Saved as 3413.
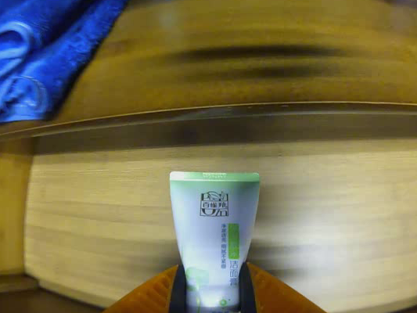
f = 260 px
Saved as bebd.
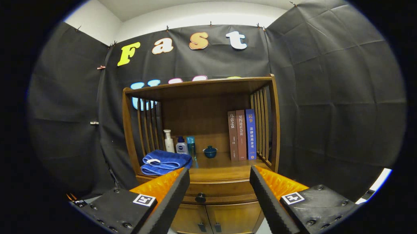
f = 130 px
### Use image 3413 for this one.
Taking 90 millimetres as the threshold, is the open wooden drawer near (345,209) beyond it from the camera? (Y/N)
Y

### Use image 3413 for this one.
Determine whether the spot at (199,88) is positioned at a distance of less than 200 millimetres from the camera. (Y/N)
Y

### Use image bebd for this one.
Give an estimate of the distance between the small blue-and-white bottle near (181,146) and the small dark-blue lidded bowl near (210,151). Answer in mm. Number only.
154

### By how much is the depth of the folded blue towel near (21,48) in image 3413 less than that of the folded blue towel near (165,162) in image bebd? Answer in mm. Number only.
368

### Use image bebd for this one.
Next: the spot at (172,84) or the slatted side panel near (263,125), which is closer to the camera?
spot at (172,84)

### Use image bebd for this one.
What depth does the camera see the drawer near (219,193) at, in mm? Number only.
397

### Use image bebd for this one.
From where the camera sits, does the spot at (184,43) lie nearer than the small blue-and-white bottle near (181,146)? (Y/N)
N

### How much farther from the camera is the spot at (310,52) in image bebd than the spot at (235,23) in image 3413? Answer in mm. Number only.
497

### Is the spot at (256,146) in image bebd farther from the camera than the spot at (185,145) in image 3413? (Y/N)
Y

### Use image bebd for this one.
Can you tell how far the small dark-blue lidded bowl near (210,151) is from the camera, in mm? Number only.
641

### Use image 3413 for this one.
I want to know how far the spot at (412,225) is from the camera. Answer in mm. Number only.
180

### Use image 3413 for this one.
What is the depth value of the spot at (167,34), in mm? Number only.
145

